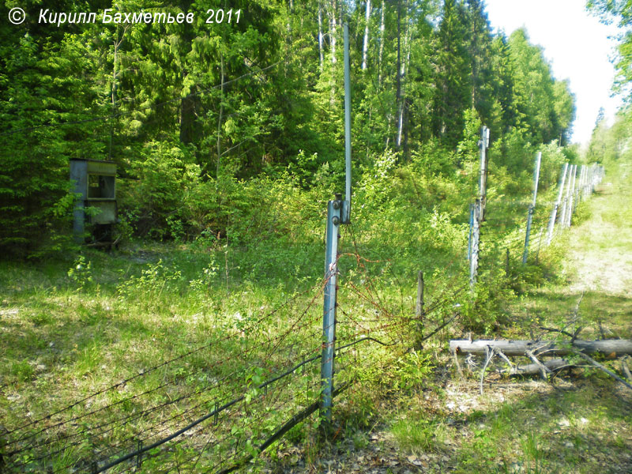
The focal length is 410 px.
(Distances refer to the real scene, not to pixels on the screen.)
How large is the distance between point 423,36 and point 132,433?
30981 mm

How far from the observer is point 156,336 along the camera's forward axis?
5.88m

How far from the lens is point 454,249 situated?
42.8 feet

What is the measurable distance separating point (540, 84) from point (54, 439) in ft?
180

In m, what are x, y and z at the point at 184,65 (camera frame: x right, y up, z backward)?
(-4.53, 5.89, -14.14)

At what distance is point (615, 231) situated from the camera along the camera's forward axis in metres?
17.5

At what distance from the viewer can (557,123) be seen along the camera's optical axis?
169 feet

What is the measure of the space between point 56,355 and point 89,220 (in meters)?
6.27

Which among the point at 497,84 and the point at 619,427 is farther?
the point at 497,84

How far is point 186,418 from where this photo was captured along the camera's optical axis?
412 cm

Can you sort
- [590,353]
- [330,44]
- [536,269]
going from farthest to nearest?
[330,44], [536,269], [590,353]

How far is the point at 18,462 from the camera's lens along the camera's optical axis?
135 inches

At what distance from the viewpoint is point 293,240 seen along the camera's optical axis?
12.5 m

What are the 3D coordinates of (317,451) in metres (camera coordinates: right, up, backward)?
(0.02, -1.98, -3.80)

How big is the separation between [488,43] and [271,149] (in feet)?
90.8

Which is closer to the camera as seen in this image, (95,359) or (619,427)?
(619,427)

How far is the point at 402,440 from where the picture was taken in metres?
3.96

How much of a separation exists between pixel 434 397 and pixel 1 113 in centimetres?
931

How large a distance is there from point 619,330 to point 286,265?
6648 mm

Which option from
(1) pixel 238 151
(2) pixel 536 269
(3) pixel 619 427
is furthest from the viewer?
(1) pixel 238 151

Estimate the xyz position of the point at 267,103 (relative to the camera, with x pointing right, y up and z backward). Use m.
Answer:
(-1.79, 4.95, -15.17)

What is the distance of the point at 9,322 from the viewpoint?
5887 mm

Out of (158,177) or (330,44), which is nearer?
(158,177)
